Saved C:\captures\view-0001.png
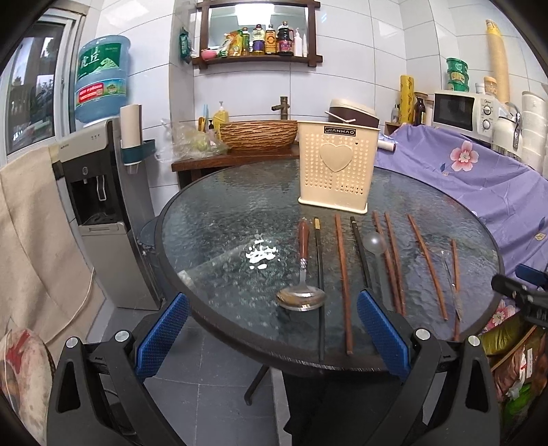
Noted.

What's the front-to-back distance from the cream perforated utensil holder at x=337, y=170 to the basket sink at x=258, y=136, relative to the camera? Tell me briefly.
Something like 487 millimetres.
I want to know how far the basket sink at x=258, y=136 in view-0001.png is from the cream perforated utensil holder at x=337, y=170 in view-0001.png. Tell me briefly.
Roughly 596 millimetres.
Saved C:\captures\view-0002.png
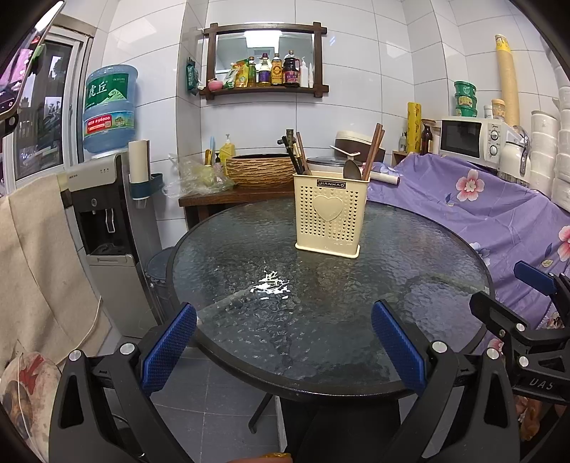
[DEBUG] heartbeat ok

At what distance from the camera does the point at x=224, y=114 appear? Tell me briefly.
Depth: 1145 millimetres.
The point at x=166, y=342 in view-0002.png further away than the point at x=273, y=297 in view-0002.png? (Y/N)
N
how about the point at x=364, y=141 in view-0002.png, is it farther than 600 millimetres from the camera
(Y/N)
Y
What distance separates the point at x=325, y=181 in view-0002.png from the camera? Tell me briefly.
Approximately 376 millimetres.
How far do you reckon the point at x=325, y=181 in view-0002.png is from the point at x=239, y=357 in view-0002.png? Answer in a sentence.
That's roughly 310 millimetres.
